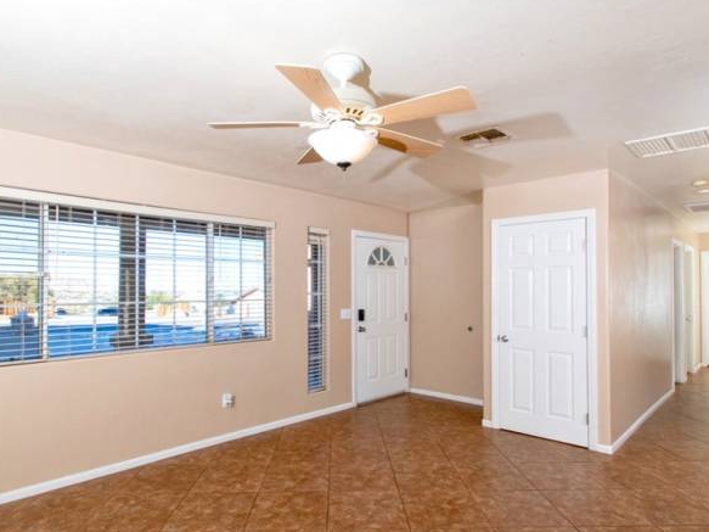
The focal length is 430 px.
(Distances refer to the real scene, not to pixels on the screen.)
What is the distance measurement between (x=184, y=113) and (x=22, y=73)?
30.1 inches

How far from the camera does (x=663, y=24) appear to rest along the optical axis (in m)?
1.68

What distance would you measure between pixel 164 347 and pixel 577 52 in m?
3.46

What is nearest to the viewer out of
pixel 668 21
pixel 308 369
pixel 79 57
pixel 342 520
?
pixel 668 21

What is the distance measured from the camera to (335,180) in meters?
4.15

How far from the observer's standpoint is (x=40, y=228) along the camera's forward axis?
2.99 m

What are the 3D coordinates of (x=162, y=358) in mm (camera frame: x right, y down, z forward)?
(-1598, 771, 3526)

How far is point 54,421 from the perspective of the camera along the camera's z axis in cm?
297

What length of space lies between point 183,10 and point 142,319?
257cm

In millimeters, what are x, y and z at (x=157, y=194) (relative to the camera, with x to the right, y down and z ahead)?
(-1629, -590, 3542)

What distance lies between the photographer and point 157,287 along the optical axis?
11.7 feet

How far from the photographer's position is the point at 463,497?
2822 millimetres

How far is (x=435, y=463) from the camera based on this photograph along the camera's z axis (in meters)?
3.39

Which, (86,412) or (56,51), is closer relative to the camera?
(56,51)

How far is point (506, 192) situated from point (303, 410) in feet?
9.99

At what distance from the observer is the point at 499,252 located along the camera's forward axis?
4.25 meters

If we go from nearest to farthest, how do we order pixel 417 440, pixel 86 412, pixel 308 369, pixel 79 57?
pixel 79 57, pixel 86 412, pixel 417 440, pixel 308 369

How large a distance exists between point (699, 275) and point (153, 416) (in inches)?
344

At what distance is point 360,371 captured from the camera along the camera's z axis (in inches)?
201

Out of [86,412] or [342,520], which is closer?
[342,520]

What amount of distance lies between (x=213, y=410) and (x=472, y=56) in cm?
342

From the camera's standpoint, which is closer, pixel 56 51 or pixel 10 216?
pixel 56 51

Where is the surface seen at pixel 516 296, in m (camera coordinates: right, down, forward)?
(1.57, 0.30, 4.14)
